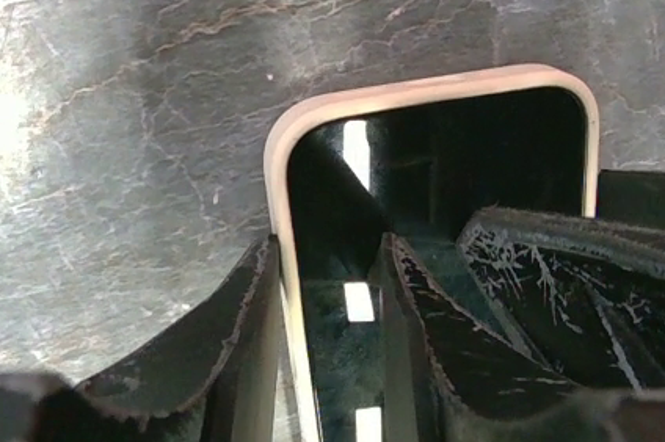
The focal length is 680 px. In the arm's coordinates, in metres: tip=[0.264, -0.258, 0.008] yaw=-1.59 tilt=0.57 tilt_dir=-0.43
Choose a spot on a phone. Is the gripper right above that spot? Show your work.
Phone: at (400, 154)
Spot straight below the gripper: (329, 251)
Gap right in the picture ≈ 0.016 m
Gap up in the picture ≈ 0.021 m
Picture right, in the arm's axes = (cos(yaw), sin(yaw)) = (cos(-1.59), sin(-1.59)) = (-0.019, -1.000)
Picture up, in the arm's axes = (-sin(yaw), cos(yaw)) = (1.000, -0.019)
Move = gap right * picture right + gap up * picture up = 0.016 * (-0.019, -1.000) + 0.021 * (1.000, -0.019) = (0.021, -0.016) m
New position = tip + move = (0.264, -0.258) + (0.021, -0.016) = (0.285, -0.274) m
Length of the move = sqrt(0.021^2 + (-0.016)^2) = 0.026 m
Lined up (within 0.02 m)? 0.026 >= 0.02, so no
